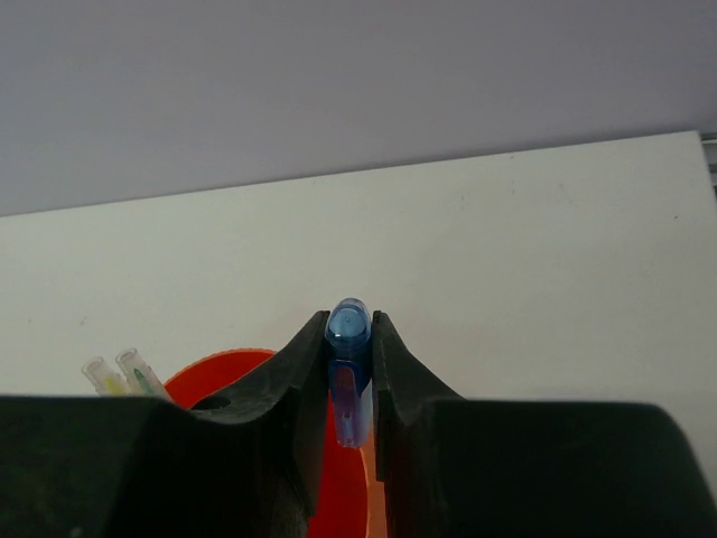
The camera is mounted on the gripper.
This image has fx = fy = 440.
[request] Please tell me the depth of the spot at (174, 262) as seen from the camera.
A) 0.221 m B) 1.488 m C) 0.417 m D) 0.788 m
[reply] C) 0.417 m
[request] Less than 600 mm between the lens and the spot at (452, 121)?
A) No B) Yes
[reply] B) Yes
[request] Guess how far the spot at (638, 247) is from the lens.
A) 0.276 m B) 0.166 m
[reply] A) 0.276 m
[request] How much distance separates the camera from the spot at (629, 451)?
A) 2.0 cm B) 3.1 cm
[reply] B) 3.1 cm
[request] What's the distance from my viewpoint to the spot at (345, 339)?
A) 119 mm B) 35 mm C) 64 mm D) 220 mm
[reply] A) 119 mm
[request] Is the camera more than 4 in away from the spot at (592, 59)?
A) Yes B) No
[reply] A) Yes
